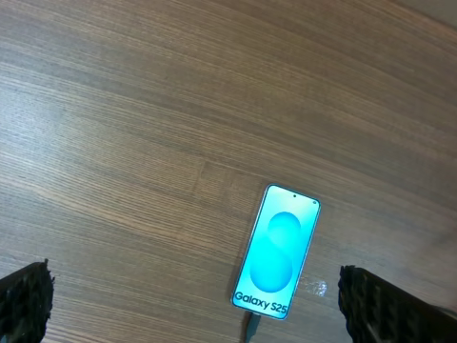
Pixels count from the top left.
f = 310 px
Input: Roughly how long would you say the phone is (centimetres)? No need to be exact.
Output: about 15 cm
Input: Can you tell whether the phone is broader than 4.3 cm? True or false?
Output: true
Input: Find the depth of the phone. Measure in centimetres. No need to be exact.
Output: about 36 cm
